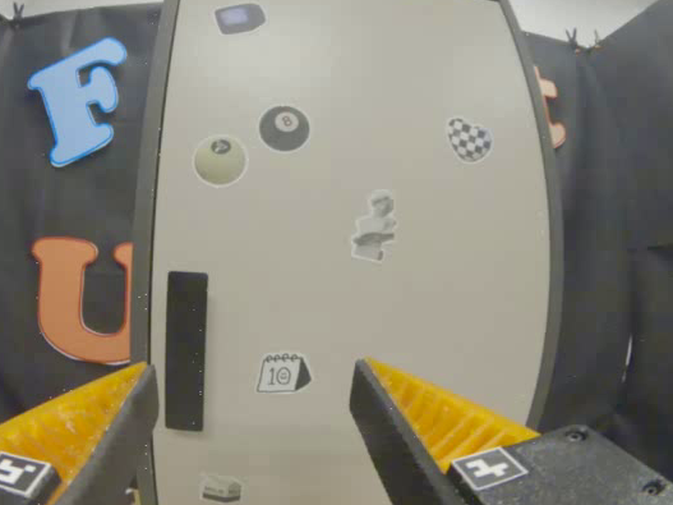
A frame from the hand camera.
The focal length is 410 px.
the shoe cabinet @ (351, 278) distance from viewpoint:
36.0 cm.
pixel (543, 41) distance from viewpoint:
106.8 cm.
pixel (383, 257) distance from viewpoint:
36.5 cm.
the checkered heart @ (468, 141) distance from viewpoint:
38.6 cm.
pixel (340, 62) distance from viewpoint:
37.2 cm.
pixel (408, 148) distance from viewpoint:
37.6 cm.
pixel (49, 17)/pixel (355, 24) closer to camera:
Pixel (355, 24).
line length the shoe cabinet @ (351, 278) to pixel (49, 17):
117.0 cm.
